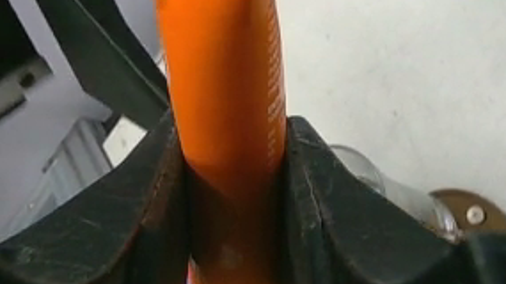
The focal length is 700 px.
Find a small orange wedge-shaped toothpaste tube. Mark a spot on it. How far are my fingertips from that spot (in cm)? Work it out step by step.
Where the fingertips would meet: pixel (234, 130), depth ~ 14.9 cm
Small orange wedge-shaped toothpaste tube: pixel (219, 25), depth ~ 9.6 cm
Forward = object depth - fingertip depth = 9.6 - 14.9 = -5.3 cm
Right of the fingertips ~ -0.1 cm
Down from the fingertips ~ -2.1 cm
Total distance = sqrt(forward**2 + right**2 + down**2) = sqrt((-5.3)**2 + (-0.1)**2 + (-2.1)**2) = 5.7 cm
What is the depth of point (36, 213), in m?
0.872
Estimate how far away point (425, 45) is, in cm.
57.4
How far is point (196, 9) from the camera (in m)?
0.096
